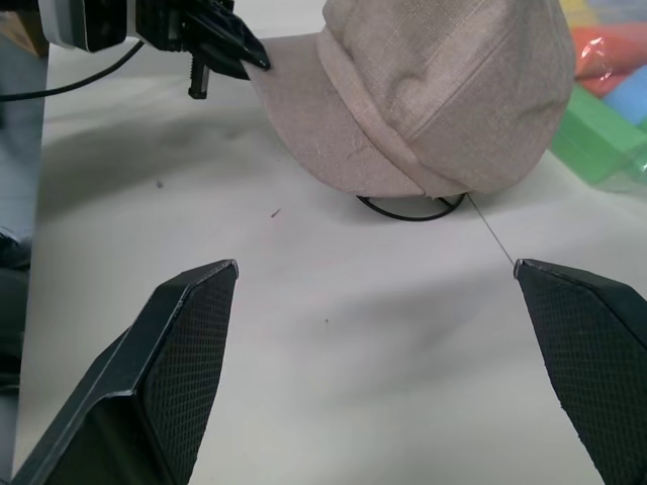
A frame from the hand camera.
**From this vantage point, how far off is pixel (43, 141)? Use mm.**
372 millimeters

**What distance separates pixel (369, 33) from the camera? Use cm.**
24.7 centimeters

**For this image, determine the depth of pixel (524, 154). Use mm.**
277 millimeters

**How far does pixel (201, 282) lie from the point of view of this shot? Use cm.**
8.1 centimeters

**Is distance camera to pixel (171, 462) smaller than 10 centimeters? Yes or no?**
yes

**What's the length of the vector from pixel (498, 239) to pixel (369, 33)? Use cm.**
20.7 centimeters

